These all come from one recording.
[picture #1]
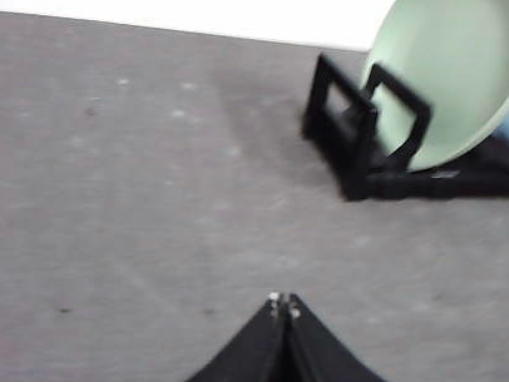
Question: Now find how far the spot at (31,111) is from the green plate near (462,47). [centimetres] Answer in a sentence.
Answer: Taking depth into account, the green plate near (462,47) and the spot at (31,111) are 36cm apart.

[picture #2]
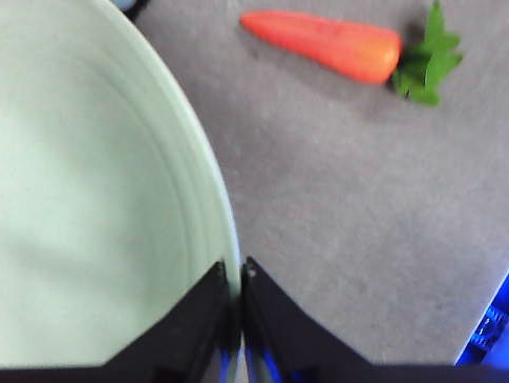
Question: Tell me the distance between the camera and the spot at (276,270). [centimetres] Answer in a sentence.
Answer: The photo places the spot at (276,270) at a depth of 38cm.

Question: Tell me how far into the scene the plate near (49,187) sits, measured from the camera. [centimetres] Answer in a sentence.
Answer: In this image, the depth of the plate near (49,187) is roughly 18cm.

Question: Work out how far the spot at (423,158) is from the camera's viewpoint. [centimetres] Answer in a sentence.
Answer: The spot at (423,158) is at a depth of 37cm.

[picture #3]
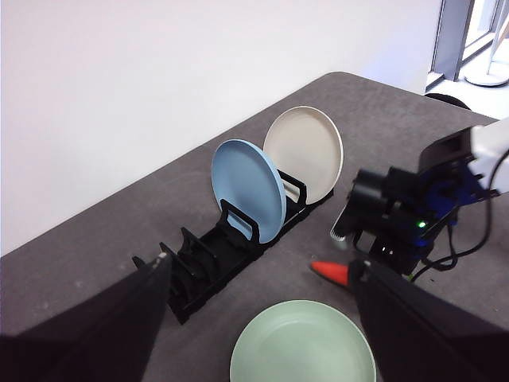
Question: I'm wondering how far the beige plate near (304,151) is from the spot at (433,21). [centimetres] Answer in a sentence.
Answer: The Euclidean distance from the spot at (433,21) to the beige plate near (304,151) measures 116cm.

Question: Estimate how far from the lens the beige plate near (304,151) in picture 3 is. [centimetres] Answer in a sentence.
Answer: In camera coordinates, the beige plate near (304,151) in picture 3 has a depth of 75cm.

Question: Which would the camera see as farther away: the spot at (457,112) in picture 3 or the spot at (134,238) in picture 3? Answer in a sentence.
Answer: Of the spot at (457,112) in picture 3 and the spot at (134,238) in picture 3, the camera is farther from the spot at (457,112) in picture 3.

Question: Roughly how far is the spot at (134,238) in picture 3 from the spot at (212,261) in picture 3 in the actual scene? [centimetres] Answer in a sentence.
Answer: The distance from the spot at (134,238) in picture 3 to the spot at (212,261) in picture 3 is 22cm.

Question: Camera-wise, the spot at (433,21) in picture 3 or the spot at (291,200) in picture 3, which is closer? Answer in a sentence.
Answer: Weighing the spot at (433,21) in picture 3 against the spot at (291,200) in picture 3 for camera distance, the nearer is the spot at (291,200) in picture 3.

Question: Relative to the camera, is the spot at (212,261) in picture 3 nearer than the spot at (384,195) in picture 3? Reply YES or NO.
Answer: NO

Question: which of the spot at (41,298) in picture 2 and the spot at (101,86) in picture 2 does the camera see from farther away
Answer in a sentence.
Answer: Between the spot at (41,298) in picture 2 and the spot at (101,86) in picture 2, the one lying at greater depth is the spot at (41,298) in picture 2.

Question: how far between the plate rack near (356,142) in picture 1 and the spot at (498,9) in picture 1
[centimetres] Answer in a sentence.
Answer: From the plate rack near (356,142) in picture 1 to the spot at (498,9) in picture 1 it is 15cm.

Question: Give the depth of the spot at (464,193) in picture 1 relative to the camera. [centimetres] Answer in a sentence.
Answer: The z-distance from the camera to the spot at (464,193) in picture 1 is 47cm.

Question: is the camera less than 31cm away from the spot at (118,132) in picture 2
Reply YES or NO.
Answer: YES

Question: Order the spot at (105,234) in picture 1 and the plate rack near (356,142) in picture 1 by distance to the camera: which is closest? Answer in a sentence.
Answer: From the camera's viewpoint, the closer of the spot at (105,234) in picture 1 and the plate rack near (356,142) in picture 1 is the spot at (105,234) in picture 1.

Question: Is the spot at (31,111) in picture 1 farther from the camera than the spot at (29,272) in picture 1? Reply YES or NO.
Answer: YES

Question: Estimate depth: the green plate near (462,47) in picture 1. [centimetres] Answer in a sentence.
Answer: The estimated depth of the green plate near (462,47) in picture 1 from the camera is 46cm.

